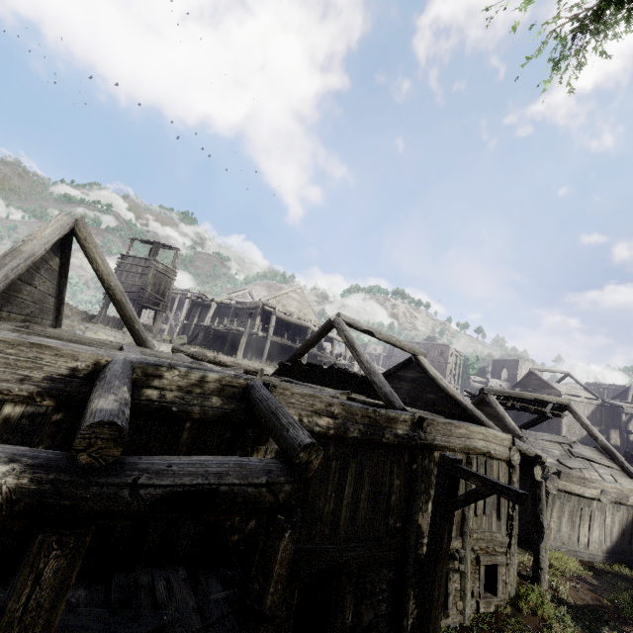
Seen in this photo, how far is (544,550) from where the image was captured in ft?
35.6

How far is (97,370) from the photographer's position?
4824mm

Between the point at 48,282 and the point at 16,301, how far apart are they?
87.1 inches

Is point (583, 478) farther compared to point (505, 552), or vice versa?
point (583, 478)

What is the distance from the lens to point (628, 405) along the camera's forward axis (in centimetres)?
3588

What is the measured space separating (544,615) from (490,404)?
10.1m

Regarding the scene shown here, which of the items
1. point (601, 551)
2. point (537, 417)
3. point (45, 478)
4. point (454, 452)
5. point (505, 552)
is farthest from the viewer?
point (537, 417)

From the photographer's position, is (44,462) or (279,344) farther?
(279,344)

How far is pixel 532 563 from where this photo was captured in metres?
11.0

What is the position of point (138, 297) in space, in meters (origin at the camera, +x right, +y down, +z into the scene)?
(-15.07, -1.64, 26.86)

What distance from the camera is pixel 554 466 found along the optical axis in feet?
46.3

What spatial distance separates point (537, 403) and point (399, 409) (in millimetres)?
14486

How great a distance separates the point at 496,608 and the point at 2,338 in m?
13.5

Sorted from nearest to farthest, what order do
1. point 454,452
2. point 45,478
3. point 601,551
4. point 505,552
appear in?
point 45,478 < point 454,452 < point 505,552 < point 601,551

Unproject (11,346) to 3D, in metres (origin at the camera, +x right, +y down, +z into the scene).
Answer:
(-4.18, 0.41, 4.33)

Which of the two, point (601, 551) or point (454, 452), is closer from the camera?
point (454, 452)

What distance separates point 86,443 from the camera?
9.57 ft

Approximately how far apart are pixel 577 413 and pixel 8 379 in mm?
23682

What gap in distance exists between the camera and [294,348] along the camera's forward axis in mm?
31312

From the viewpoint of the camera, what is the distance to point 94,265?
9266 mm

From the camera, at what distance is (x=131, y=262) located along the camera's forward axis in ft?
91.4

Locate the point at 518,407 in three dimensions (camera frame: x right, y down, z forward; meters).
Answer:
(11.23, 5.08, 17.58)

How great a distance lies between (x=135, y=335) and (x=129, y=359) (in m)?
6.36
